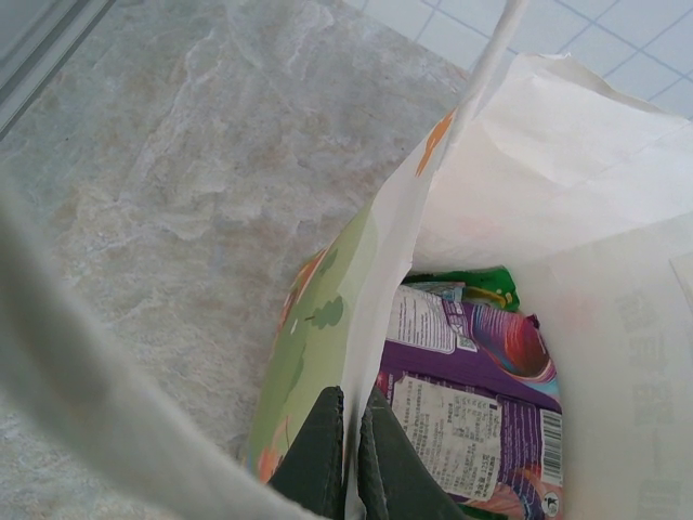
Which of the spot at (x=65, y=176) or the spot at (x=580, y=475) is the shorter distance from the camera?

spot at (x=580, y=475)

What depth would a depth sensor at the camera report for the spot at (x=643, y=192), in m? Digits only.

0.175

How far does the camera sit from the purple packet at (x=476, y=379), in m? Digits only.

0.221

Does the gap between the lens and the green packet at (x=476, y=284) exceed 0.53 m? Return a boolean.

false

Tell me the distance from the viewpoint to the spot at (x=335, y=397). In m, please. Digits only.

0.083

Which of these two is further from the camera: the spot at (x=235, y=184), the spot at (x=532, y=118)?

spot at (x=235, y=184)

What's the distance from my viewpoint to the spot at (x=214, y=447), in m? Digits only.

0.298

